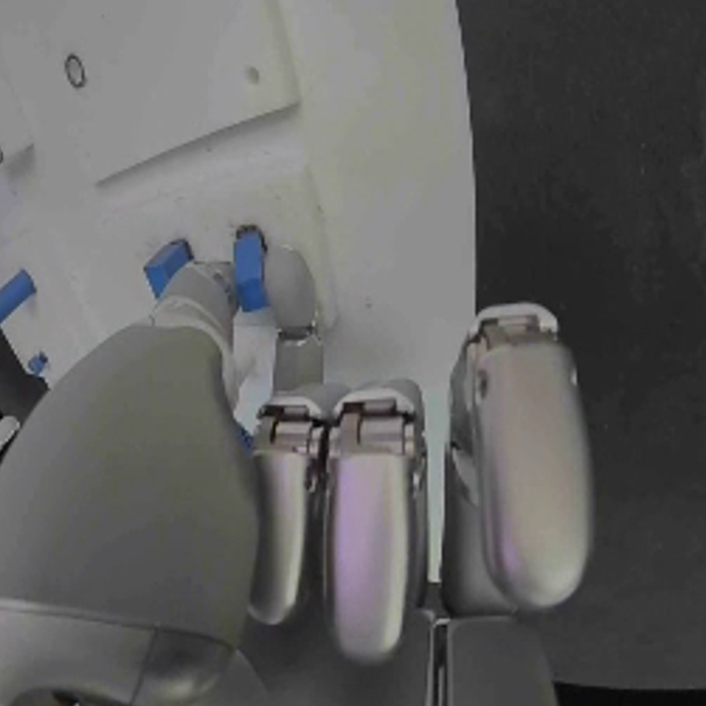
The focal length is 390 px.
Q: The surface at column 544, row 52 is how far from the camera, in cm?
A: 9.1 centimeters
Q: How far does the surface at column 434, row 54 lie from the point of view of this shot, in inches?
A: 3.7 inches
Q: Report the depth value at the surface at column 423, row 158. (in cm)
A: 11.1 centimeters
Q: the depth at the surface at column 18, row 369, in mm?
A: 326 millimeters
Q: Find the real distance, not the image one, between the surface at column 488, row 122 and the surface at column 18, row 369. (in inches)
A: 19.2 inches
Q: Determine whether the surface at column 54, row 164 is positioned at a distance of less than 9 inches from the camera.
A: Yes
